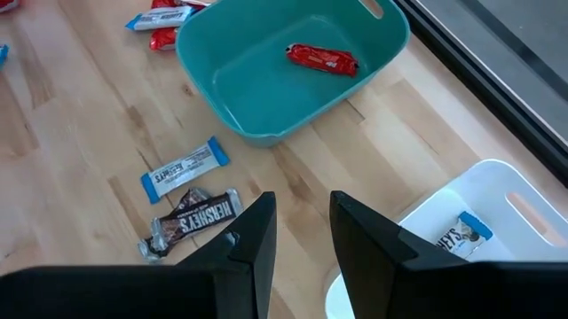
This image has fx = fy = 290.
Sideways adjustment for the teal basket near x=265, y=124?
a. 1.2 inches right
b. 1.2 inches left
b
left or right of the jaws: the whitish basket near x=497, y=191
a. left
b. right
b
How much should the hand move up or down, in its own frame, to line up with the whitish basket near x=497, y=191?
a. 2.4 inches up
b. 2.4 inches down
b
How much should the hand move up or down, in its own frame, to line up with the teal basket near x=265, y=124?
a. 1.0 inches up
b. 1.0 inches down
b
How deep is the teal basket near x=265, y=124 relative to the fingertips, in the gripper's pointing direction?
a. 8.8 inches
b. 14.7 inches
a
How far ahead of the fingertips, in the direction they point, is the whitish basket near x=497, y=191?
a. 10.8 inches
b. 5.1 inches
b
